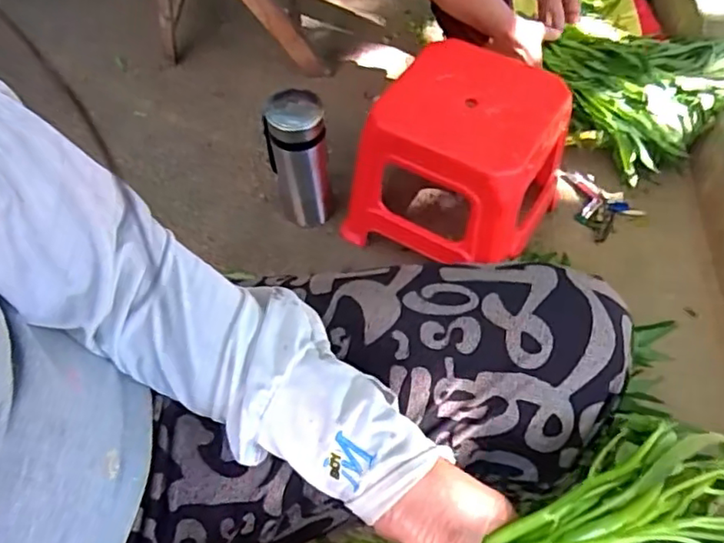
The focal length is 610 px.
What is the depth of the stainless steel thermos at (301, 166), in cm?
95.3
